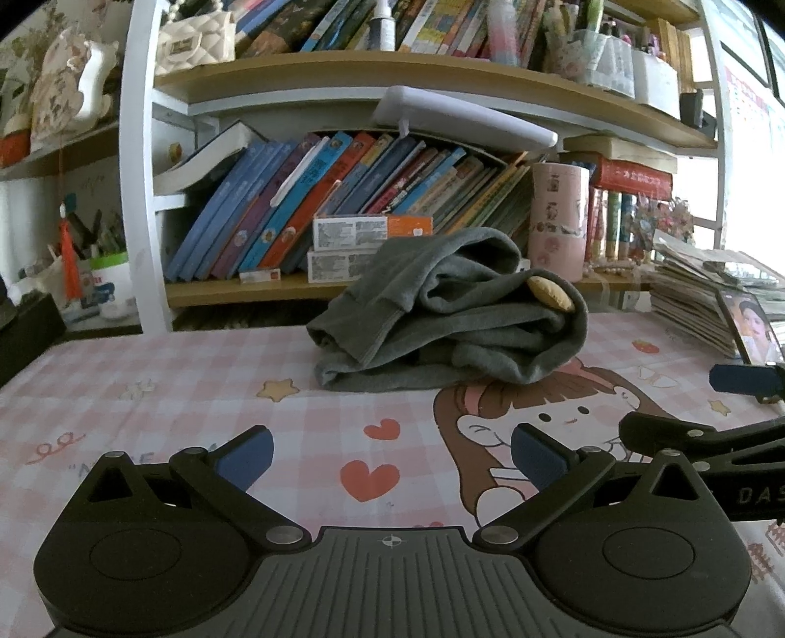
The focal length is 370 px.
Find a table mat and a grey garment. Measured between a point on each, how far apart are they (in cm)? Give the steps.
Table mat: pixel (196, 392), depth ≈ 27.9 cm
Grey garment: pixel (441, 314), depth ≈ 28.3 cm
Difference in the image plane ≈ 21.6 cm
Depth difference = 28.3 − 27.9 = 0.4 cm
Distance = √(difference in the image plane² + depth difference²) = √(21.6² + 0.4²) = 21.6 cm
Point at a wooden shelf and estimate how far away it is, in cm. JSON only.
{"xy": [294, 290], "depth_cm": 43.2}
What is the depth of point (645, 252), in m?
0.512
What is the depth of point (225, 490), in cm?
7.2
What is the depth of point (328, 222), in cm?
41.1
